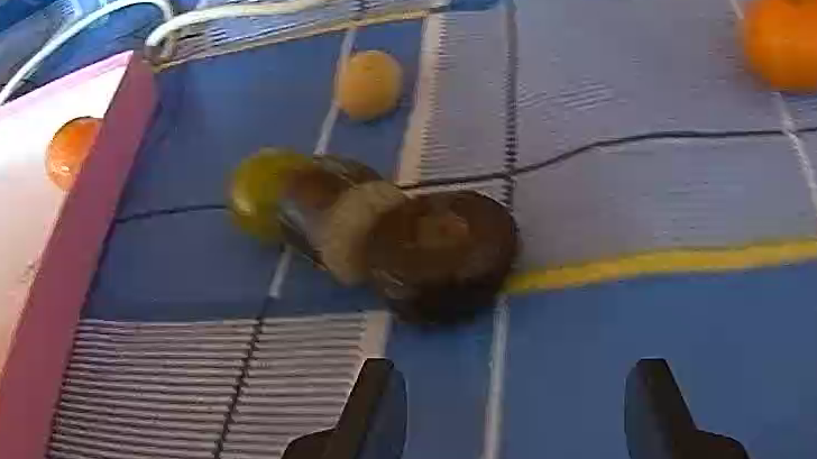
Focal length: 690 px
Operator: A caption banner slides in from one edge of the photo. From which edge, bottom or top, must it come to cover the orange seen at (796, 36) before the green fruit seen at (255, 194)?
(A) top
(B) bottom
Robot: (A) top
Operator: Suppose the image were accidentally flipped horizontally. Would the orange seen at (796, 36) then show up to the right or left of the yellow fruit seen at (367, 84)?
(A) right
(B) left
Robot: (B) left
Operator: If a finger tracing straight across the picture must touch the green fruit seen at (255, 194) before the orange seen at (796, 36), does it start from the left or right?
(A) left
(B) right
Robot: (A) left
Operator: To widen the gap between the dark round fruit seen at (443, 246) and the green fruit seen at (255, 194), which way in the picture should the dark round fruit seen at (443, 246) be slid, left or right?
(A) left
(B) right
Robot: (B) right
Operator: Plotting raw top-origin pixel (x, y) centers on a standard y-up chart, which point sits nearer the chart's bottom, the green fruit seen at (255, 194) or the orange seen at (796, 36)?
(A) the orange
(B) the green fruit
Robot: (A) the orange
